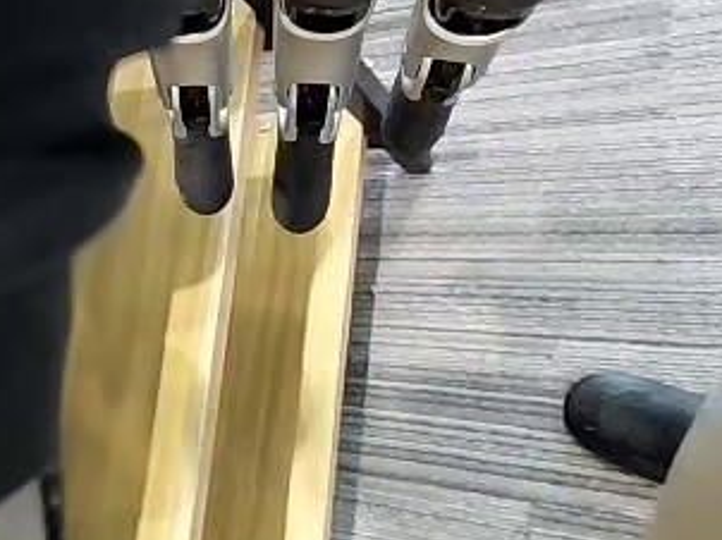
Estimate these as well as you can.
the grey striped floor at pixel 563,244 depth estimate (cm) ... 57.4
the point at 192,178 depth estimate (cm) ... 15.5
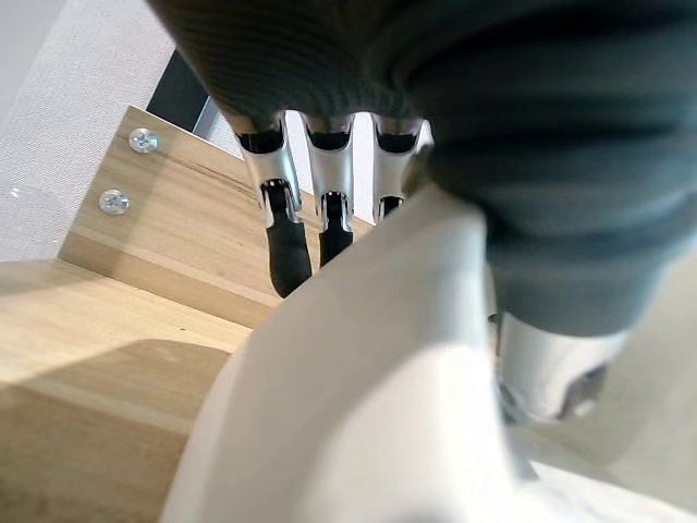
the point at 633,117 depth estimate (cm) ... 4.5
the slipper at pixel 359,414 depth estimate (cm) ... 5.4
